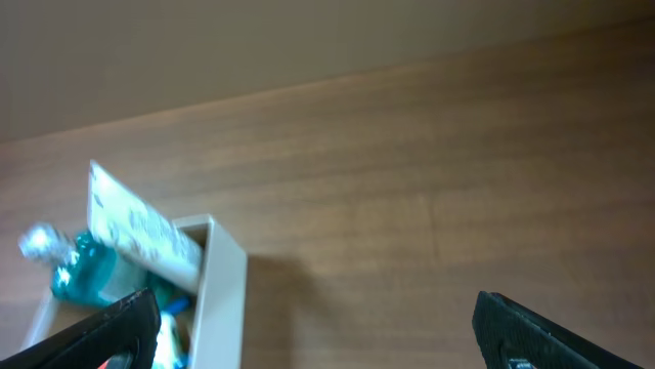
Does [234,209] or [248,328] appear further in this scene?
[234,209]

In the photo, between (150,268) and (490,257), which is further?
(490,257)

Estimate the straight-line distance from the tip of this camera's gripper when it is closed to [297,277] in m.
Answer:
0.34

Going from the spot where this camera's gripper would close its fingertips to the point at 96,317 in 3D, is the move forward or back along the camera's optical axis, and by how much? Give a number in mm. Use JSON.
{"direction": "back", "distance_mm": 23}

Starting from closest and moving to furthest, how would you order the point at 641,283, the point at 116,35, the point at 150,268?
the point at 150,268 → the point at 641,283 → the point at 116,35

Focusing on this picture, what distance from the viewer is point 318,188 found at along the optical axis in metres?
0.49

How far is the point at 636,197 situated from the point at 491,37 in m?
0.33

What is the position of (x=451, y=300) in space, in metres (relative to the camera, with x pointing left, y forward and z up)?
(-0.141, 0.365, -0.129)

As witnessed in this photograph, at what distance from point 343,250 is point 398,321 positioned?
107mm

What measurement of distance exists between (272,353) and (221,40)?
0.48 metres

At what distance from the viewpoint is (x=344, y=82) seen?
0.61 m

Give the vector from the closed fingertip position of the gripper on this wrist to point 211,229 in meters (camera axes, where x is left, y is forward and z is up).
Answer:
(0.123, 0.266, -0.015)

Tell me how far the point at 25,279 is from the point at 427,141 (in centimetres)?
64.8

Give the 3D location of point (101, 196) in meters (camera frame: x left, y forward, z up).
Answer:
(0.184, 0.272, -0.010)

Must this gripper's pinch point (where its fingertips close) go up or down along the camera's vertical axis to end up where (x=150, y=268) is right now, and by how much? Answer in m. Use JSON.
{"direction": "down", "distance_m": 0.045}

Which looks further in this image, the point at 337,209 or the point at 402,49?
the point at 402,49

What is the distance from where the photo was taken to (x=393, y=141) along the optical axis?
1.675 feet

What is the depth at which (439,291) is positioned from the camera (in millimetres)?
373

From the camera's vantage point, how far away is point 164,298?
0.40m

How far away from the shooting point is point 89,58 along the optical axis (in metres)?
0.58

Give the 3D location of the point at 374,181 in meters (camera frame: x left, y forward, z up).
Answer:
(-0.071, 0.477, 0.002)

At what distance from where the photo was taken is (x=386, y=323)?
1.201 feet

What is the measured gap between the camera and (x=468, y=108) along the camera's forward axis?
520 millimetres

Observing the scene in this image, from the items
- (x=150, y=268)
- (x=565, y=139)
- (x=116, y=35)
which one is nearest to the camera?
(x=150, y=268)

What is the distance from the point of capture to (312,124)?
0.57m

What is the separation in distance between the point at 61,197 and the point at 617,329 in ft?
2.68

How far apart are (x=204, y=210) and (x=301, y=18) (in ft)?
1.12
